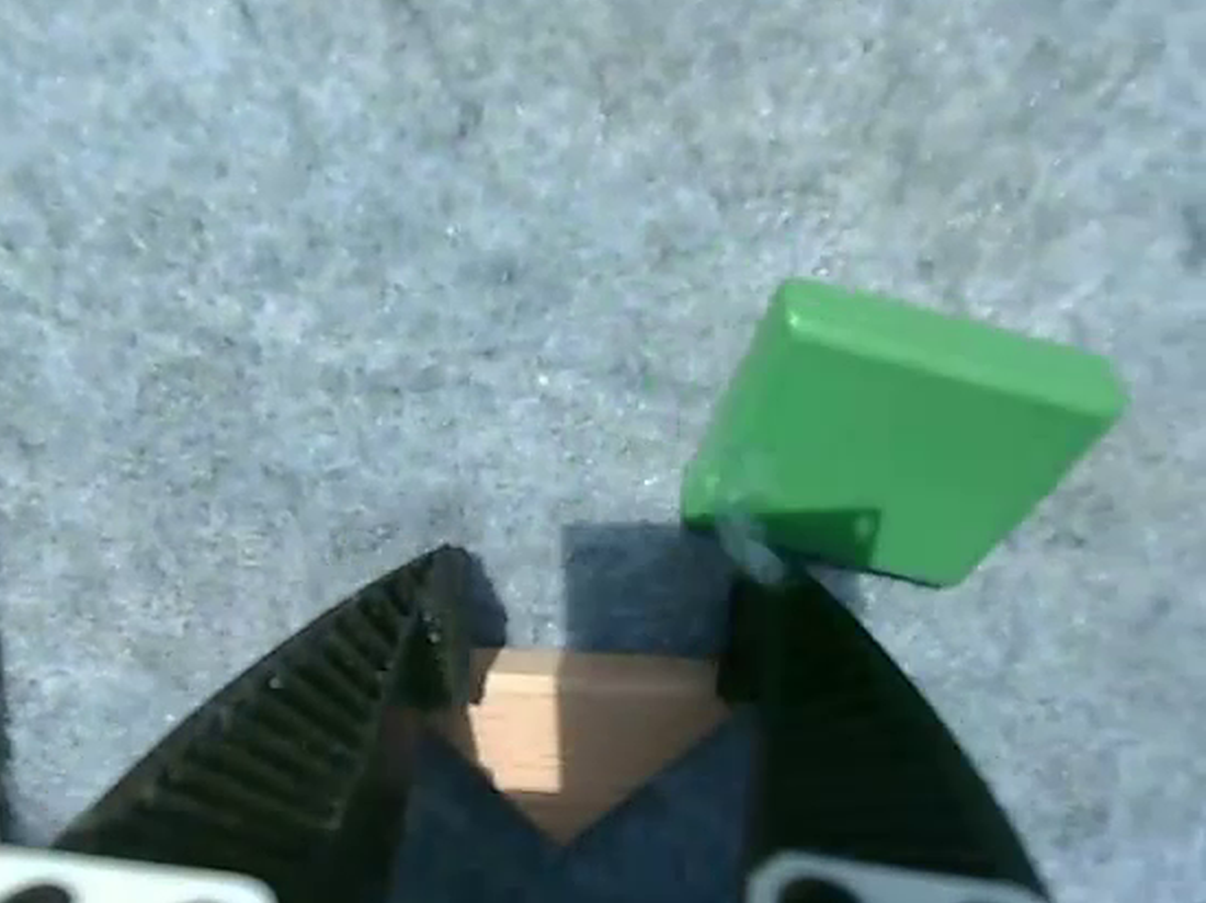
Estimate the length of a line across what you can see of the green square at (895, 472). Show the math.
Actual span: about 3.1 cm
Edges: (870, 568), (939, 314)
Span in the image = sqrt((939 - 870)^2 + (568 - 314)^2) = 263 px
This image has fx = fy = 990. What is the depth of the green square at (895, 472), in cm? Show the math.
Distance from the camera = focal length * actual span / span in the image = 990 * 3.1 / 263 = 11.7 cm
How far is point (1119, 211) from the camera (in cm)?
11.8
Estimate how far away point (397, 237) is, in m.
0.12
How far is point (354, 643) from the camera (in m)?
0.10
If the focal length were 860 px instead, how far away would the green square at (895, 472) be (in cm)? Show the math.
Distance from the camera = focal length * actual span / span in the image = 860 * 3.1 / 263 = 10.1 cm
